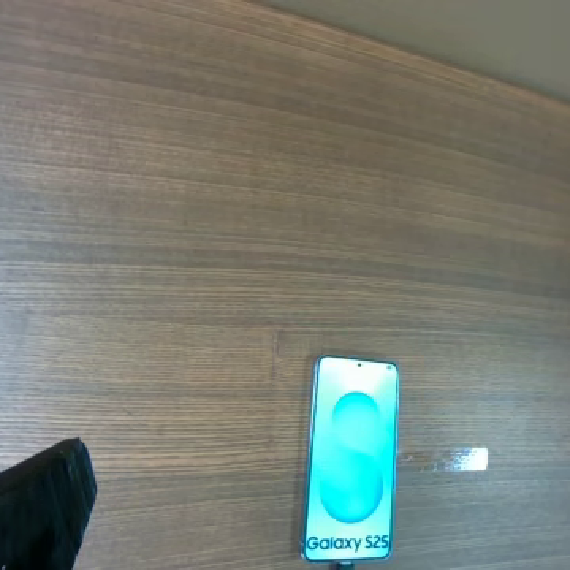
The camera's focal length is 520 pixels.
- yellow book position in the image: Not visible
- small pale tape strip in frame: Y
